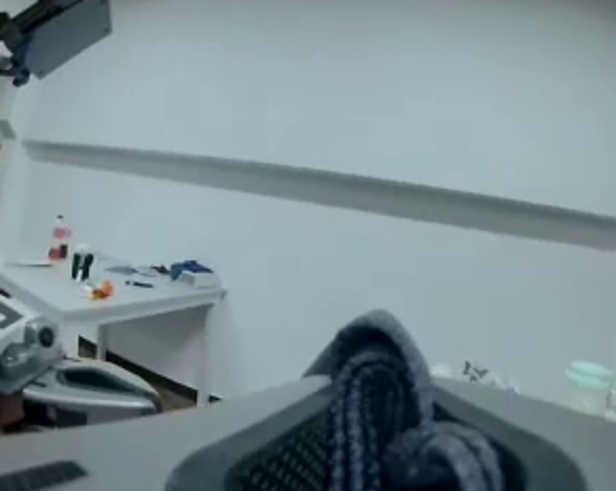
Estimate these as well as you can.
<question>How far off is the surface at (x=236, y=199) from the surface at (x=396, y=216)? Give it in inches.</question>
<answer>~37.0 in</answer>
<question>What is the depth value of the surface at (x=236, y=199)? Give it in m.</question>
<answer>Roughly 1.893 m from the viewpoint.</answer>
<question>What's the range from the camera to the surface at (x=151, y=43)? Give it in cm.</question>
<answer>It's 207.9 cm away.</answer>
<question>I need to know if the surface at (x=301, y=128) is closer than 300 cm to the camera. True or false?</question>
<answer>True.</answer>
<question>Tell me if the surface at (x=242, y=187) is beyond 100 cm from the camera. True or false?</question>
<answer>True.</answer>
